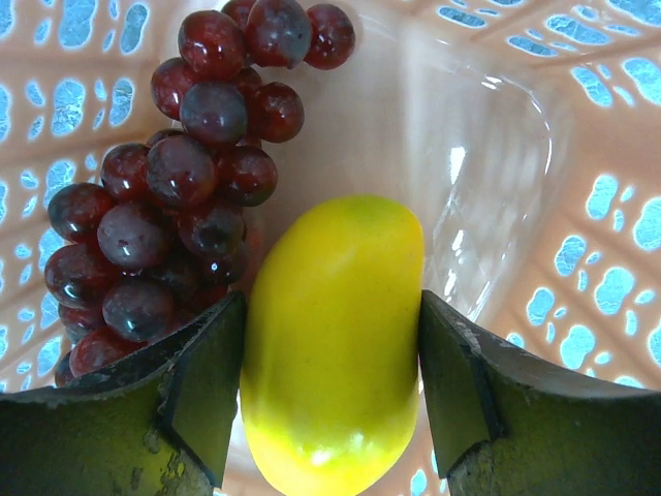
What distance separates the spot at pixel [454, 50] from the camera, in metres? 0.137 m
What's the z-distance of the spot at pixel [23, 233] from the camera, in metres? 0.110 m
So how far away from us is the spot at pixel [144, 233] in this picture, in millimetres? 105 mm
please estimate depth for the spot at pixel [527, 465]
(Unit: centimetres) 6.5 cm
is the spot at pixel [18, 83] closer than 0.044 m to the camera no
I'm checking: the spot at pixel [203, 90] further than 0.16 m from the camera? no
